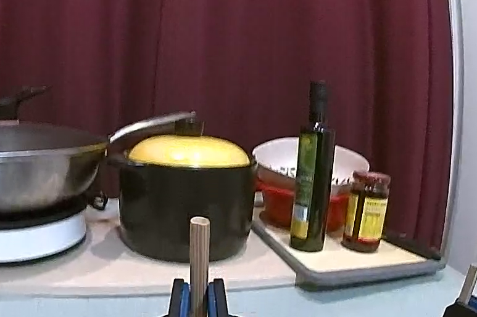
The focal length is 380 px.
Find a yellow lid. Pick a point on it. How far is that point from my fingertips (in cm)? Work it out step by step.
Where the fingertips would meet: pixel (199, 296), depth ~ 13.1 cm
Yellow lid: pixel (169, 151), depth ~ 54.0 cm
Forward = object depth - fingertip depth = 54.0 - 13.1 = 40.9 cm
Right of the fingertips ~ -4.3 cm
Down from the fingertips ~ -10.1 cm
Straight-line distance = sqrt(forward**2 + right**2 + down**2) = sqrt(40.9**2 + (-4.3)**2 + (-10.1)**2) = 42.3 cm
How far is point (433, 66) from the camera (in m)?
0.806
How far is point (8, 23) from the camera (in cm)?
77.0
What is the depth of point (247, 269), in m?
0.560
